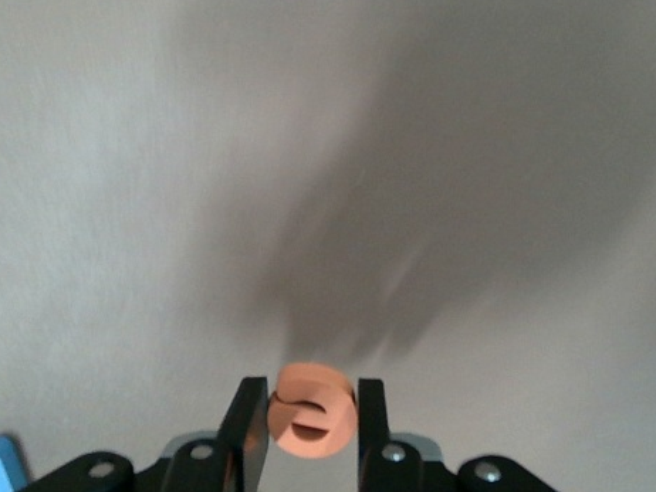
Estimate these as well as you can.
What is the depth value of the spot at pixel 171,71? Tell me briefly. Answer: It's roughly 0.158 m from the lens.
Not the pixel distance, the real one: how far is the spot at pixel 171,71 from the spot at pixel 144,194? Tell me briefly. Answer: Straight line: 0.038 m.
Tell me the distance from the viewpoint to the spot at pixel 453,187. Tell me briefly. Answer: The spot at pixel 453,187 sits about 0.174 m away.
